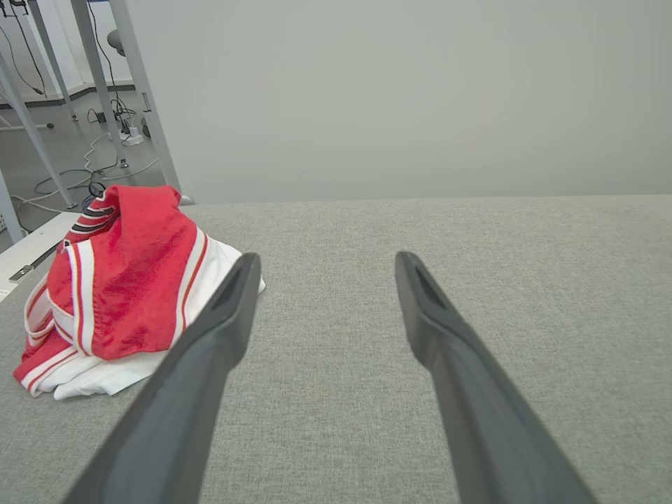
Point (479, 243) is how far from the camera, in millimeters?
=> About 361 mm
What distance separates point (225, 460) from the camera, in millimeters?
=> About 202 mm
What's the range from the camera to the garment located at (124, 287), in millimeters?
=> About 232 mm
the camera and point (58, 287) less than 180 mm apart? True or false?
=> False
